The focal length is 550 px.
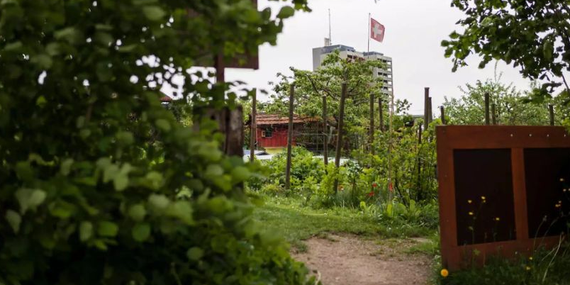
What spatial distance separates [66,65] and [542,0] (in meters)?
4.36

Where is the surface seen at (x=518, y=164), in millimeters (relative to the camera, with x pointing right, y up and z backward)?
(2027, -188, -4791)

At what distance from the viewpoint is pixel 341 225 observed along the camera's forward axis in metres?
6.74

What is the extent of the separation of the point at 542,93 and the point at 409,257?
1.99m

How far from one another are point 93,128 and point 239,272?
83 centimetres

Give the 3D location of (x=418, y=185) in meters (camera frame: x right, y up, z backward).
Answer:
(1.88, -0.60, -7.77)

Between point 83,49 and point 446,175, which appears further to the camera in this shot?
point 446,175

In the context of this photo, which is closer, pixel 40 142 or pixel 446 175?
pixel 40 142

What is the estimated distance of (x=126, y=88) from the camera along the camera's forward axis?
1.84 meters

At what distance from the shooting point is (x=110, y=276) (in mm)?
1866

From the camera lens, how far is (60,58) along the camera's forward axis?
1.68m

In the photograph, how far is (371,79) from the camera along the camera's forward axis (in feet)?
96.4

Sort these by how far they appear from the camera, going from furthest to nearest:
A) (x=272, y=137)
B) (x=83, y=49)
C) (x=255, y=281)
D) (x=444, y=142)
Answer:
(x=272, y=137), (x=444, y=142), (x=255, y=281), (x=83, y=49)

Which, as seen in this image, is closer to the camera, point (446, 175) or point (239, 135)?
point (239, 135)

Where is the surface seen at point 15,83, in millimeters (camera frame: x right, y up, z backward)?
(-869, 191, -1800)

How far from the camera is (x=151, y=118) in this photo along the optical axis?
5.79ft

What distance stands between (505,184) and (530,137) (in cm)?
50

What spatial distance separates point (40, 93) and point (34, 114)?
0.25 ft

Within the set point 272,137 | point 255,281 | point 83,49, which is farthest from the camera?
point 272,137

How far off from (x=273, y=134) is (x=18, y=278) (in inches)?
1416

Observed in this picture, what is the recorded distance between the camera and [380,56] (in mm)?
45289

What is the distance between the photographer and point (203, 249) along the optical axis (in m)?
2.13

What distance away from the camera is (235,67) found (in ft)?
8.47
